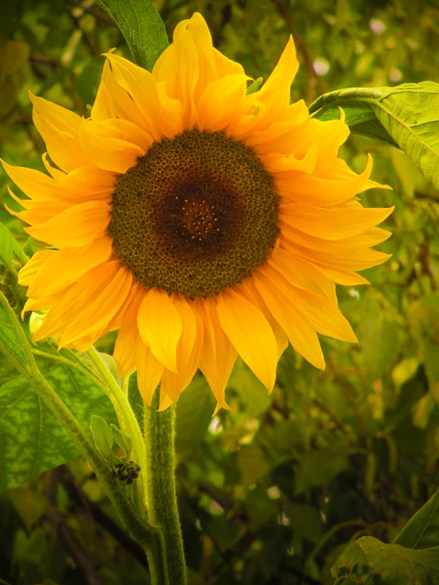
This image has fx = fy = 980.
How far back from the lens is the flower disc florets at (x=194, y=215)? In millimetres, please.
602 mm.
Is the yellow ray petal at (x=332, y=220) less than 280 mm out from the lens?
No.
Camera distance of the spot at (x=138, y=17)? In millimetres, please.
552 mm.
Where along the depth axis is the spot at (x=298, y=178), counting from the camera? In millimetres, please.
565 mm.
